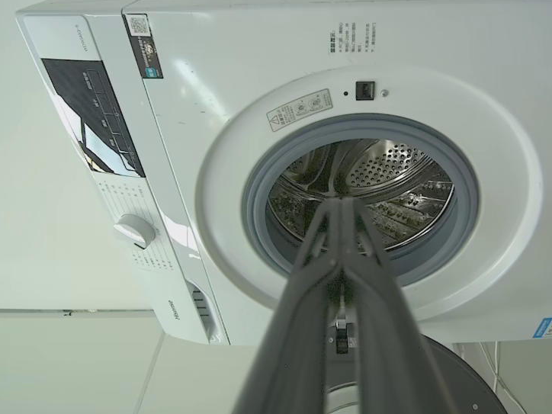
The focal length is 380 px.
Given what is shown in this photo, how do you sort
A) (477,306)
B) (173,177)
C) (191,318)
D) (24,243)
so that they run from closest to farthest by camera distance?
(173,177) → (477,306) → (191,318) → (24,243)

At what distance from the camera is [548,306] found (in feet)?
1.997

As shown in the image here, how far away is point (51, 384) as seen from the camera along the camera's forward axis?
5.526ft

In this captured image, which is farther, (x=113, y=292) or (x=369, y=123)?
(x=113, y=292)

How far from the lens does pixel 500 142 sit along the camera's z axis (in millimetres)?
438

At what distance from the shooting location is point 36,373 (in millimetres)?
1745

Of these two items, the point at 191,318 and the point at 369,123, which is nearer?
the point at 369,123

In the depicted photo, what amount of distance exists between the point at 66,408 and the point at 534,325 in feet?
5.491

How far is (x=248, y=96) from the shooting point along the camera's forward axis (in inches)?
16.64

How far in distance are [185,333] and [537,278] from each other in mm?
637

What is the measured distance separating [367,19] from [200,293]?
1.686 feet

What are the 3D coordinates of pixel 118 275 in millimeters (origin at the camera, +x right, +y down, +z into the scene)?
(-631, 277, 1653)

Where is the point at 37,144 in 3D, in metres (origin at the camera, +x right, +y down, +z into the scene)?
(-0.739, -0.197, 1.285)

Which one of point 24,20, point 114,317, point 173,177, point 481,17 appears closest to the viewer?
point 481,17

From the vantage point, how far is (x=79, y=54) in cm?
42.6

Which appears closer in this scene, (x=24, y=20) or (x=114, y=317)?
(x=24, y=20)

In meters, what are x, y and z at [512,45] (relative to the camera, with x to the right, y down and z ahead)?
(0.241, -0.167, 0.349)

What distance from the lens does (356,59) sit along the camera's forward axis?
0.380 meters

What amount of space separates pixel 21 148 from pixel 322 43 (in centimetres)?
125.8

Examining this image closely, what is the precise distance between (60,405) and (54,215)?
0.747 metres

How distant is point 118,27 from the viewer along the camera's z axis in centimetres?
39.6

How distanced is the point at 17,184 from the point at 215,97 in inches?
49.95

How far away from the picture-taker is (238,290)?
65.6 cm
